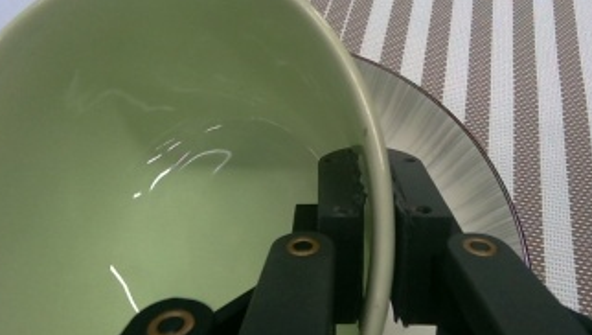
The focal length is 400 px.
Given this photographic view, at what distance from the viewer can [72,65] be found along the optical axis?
0.112 meters

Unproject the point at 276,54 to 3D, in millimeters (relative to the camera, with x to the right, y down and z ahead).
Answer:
(-5, -30, 108)

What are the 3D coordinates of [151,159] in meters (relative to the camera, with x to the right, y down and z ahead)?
(-0.053, -0.003, 0.153)

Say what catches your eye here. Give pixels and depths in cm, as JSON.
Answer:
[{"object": "green bowl", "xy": [155, 151], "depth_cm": 15.3}]

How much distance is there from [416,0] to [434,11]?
0.045ft

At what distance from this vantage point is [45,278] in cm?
11.2

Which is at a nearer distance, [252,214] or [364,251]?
[364,251]

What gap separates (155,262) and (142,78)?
0.062 meters

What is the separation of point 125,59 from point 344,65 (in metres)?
0.073

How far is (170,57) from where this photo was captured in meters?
0.125

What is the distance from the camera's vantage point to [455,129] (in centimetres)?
14.3

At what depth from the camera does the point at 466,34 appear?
0.209 meters

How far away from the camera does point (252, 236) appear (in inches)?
5.71

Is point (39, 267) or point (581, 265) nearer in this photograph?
point (39, 267)

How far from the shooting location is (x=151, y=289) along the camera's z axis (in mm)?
140

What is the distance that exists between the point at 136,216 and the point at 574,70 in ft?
0.697

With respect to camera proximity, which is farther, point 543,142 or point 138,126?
point 543,142

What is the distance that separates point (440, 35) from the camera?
210 millimetres
